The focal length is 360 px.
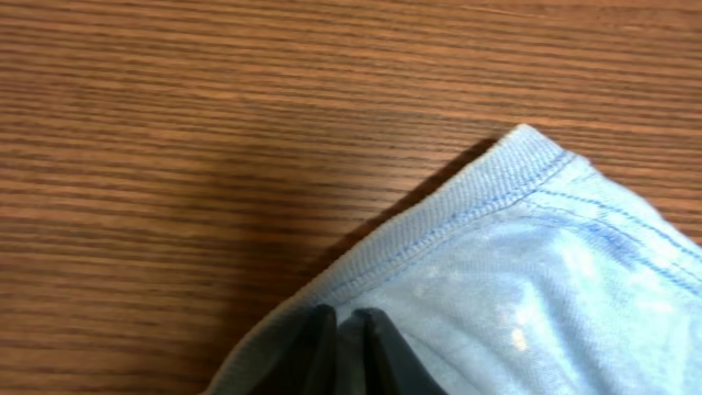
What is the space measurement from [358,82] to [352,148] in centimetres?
2.0

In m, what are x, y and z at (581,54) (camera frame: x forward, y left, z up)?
(0.109, -0.071, 0.045)

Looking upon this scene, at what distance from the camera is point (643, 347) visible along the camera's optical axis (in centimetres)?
9.9

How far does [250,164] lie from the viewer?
0.100m

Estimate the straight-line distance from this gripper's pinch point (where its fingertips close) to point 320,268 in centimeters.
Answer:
1.7

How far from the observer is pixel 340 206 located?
10.0 cm

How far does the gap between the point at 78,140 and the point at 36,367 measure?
0.196 ft

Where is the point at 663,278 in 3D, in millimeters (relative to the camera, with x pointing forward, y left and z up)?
(101, -89, -23)

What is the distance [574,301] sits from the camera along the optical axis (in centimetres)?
9.8

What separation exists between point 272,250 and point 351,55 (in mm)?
61

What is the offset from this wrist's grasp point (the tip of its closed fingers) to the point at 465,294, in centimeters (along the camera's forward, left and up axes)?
(0.2, -3.2, 0.8)

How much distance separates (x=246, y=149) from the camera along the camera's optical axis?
10.1cm

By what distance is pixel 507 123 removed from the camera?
0.346 feet

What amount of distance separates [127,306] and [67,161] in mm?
43

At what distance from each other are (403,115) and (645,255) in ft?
0.263

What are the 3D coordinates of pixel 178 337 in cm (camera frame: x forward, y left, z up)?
(9.3, 4.6, -3.6)

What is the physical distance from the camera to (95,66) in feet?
0.332

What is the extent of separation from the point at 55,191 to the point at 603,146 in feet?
0.516

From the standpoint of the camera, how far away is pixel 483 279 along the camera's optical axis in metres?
0.098

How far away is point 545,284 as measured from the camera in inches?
3.87

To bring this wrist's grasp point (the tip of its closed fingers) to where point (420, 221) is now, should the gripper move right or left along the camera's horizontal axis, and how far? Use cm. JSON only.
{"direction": "right", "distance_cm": 2.0}
